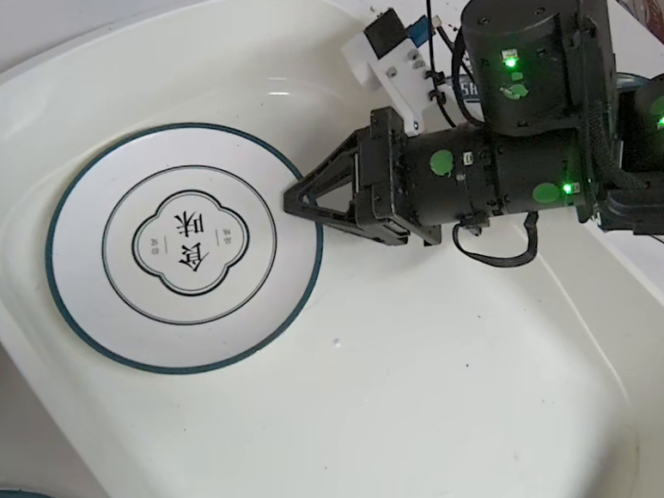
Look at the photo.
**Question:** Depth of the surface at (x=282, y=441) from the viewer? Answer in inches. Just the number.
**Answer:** 14.6

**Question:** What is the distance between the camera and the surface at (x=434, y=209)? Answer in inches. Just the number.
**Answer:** 14.2

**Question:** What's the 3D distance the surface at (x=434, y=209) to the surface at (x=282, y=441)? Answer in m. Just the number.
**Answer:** 0.168

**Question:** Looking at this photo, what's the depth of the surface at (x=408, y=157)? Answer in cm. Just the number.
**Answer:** 36.4

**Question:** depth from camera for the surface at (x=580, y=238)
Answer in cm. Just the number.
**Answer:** 40.7

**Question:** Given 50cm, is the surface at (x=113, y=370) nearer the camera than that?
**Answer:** yes

